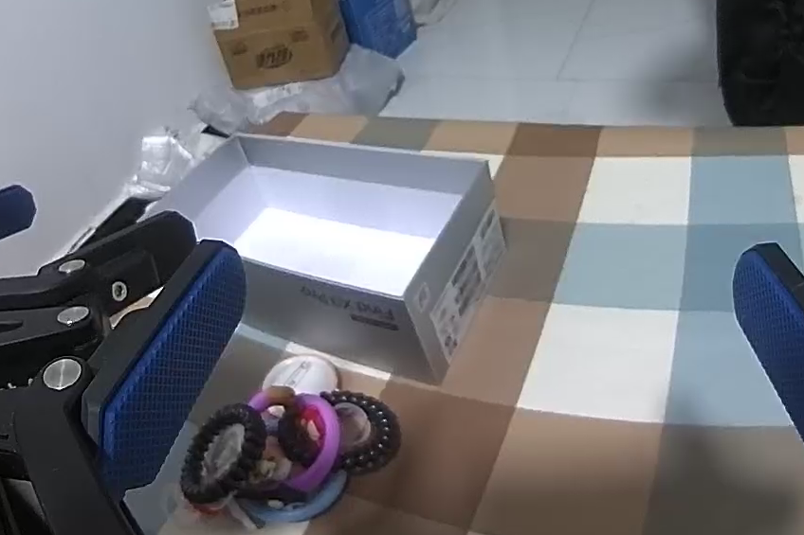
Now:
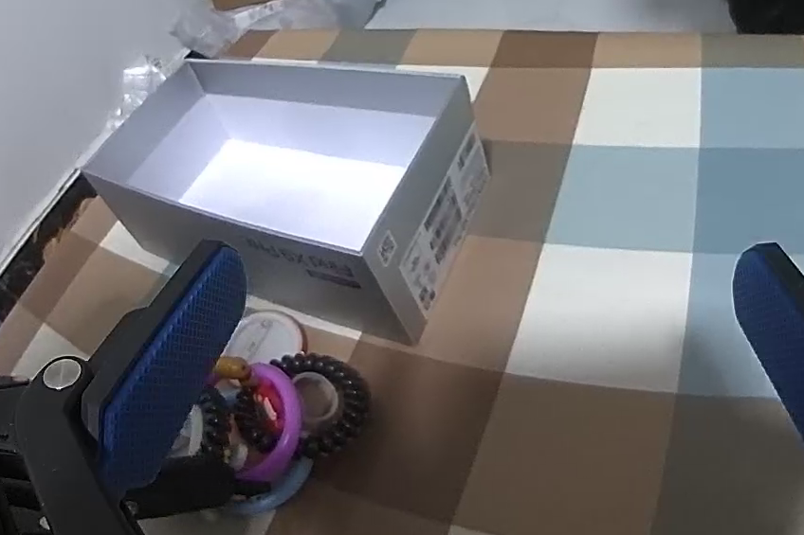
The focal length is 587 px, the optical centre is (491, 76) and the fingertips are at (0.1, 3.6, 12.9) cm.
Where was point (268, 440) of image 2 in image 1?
[308, 456]
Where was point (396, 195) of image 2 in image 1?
[431, 255]
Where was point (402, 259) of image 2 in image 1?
[433, 309]
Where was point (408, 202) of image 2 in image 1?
[440, 261]
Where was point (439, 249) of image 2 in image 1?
[462, 304]
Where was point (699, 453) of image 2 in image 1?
[686, 471]
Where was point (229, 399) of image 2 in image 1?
[271, 420]
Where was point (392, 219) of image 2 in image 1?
[427, 273]
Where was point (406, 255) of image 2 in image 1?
[436, 305]
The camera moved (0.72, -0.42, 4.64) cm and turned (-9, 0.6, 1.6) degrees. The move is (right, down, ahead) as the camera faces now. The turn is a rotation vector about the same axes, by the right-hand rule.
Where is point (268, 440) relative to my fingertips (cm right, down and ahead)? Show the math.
In image 1: (308, 456)
Lens distortion: noticeable, but triangulation still works here
Corrected for the turn = (308, 456) rotated by (9, -0.6, -1.6) degrees = (325, 342)
Shift in y = 342 - 440 = -98 px
Pixels from centre = 342 - 76 = 266 px
Depth = (focal length * move down - pixels from centre * move ahead) / shift = (587 * (-0.42) - 266 * 4.64) / (-98) = (-246.54 - 1234.24) / (-98) = -1480.78 / (-98) = 15.1 cm
Right of the camera: about -7.1 cm
Down from the camera: about 11.6 cm
From the fingertips = (right, down, depth) - fingertips = (-7.1, 11.6, 15.1) - (0.1, 3.6, 12.9) = (-7.2, 8.0, 2.2) cm
Would closing now pinch that exact spot? no
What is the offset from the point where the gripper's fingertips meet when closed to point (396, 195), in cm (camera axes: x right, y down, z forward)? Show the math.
In image 1: (431, 255)
Lens distortion: too large to triangulate
Estimated depth: about 19.6 cm
Right of the camera = (x - centre x) * depth / focal length = (396 - 491) * 19.6 / 587 = -3.2 cm
Down from the camera = (y - centre y) * depth / focal length = (195 - 76) * 19.6 / 587 = 4.0 cm
From the fingertips = (right, down, depth) - fingertips = (-3.2, 4.0, 19.6) - (0.1, 3.6, 12.9) = (-3.3, 0.4, 6.7) cm
Would closing now pinch that exact spot? no
